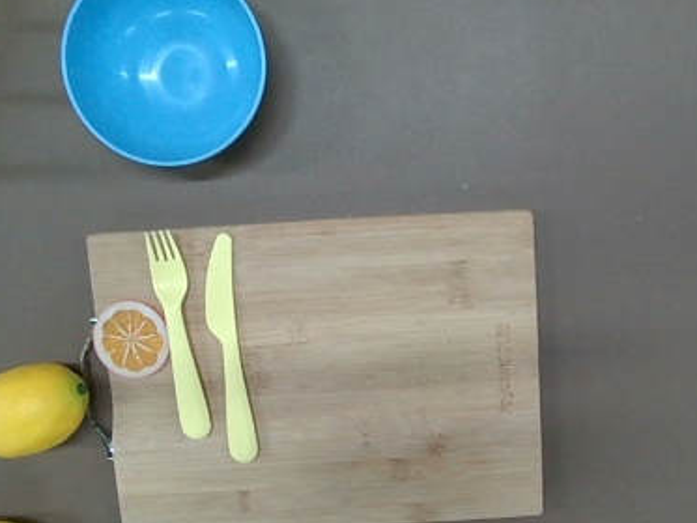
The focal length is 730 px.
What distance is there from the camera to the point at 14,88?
0.56 metres

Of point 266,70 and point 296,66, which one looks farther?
point 296,66

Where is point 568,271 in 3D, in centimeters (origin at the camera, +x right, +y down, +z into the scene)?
(16.9, 0.8, 53.7)

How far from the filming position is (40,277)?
0.58m

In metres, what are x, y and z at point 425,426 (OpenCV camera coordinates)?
(0.060, 0.127, 0.548)

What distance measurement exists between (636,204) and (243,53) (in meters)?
0.31

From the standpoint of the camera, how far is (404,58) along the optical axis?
1.756 ft

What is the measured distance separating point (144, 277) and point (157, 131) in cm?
10.7

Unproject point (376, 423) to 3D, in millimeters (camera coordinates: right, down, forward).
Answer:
(23, 124, 551)

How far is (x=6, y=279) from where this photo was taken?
1.905 feet

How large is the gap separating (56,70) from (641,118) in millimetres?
432

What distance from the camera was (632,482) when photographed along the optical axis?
1.797 ft

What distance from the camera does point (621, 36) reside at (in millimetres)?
518

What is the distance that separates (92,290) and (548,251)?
348mm

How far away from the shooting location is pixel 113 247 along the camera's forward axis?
55.8 centimetres

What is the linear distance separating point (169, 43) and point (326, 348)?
0.25m

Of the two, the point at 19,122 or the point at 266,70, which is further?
the point at 19,122

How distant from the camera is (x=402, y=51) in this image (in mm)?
535

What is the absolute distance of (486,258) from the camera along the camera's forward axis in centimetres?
53.0

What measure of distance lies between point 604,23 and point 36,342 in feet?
1.61

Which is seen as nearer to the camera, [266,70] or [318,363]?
[266,70]
